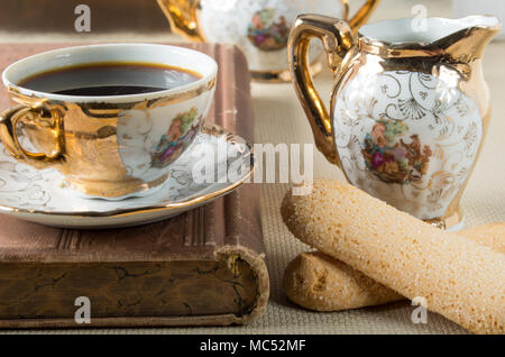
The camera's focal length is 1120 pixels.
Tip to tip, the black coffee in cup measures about 8.1 cm.
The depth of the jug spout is 49.9 cm.
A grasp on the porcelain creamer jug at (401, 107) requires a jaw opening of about 9.7 cm.
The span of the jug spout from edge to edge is 2.7 cm.
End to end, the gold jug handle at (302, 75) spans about 7.1 cm.
